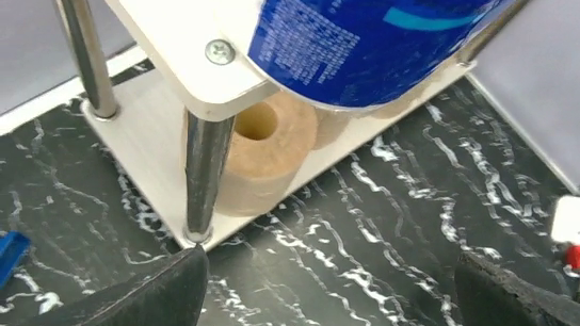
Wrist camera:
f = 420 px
**Question:** Suppose a light puff of air blows the blue roll at (395, 2) slightly toward the camera's left. Do the blue roll at (395, 2) and the tan roll at (267, 151) end up closer together or further apart? Format: JSON
**Answer:** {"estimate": "closer together"}

**Question:** Should a rope on the blue roll at (395, 2) be pulled leftwards to centre it in the frame? Format: JSON
**Answer:** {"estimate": "yes"}

